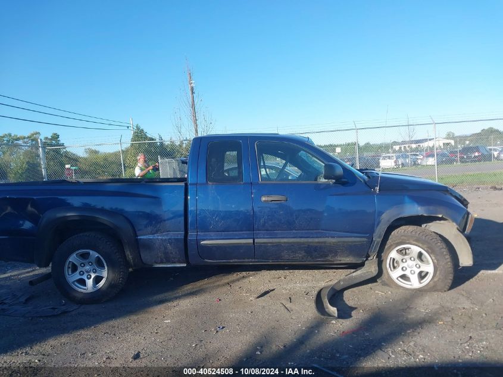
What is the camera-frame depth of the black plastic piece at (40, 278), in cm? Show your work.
Opposite edges: (28, 284), (51, 274)
Physical span parallel to the image plane ~ 31.3 cm
Span in pixels = sqrt((51 - 28)**2 + (284 - 274)**2) = 25 px
Focal length ~ 390 px
Depth = focal length * physical span / span in pixels = 390 * 31.3 / 25 = 488.3 cm
